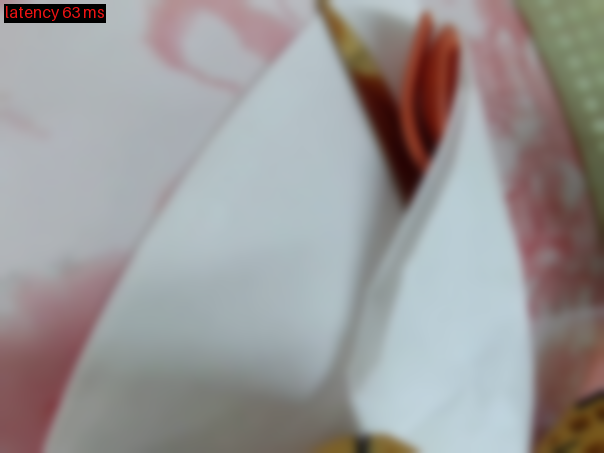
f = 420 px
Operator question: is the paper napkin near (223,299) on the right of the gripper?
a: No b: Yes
a

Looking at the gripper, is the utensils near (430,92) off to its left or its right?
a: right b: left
a

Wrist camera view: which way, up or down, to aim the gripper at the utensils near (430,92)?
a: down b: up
b

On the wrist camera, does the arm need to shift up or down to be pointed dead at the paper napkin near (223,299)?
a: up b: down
a

